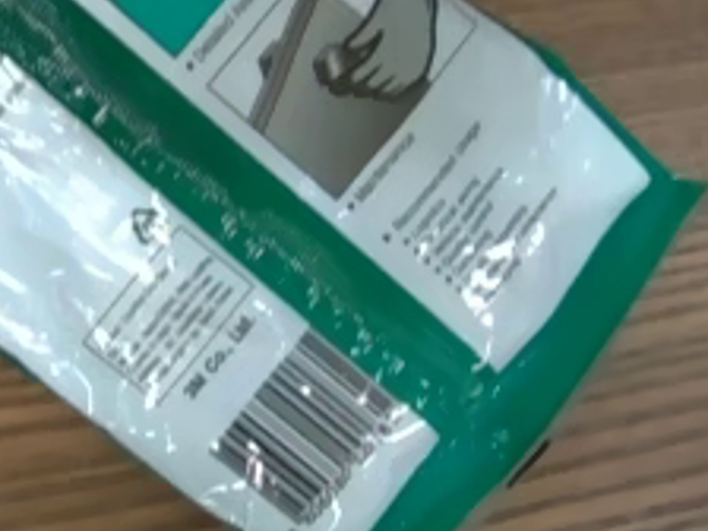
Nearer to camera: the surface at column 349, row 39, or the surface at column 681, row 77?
The surface at column 349, row 39
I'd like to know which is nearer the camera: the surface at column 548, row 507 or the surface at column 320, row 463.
The surface at column 320, row 463
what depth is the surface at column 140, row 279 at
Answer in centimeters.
Roughly 22.0 centimetres
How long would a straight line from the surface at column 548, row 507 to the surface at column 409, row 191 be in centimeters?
Roughly 10.7 centimetres
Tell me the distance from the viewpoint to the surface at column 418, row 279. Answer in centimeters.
Roughly 24.0 centimetres
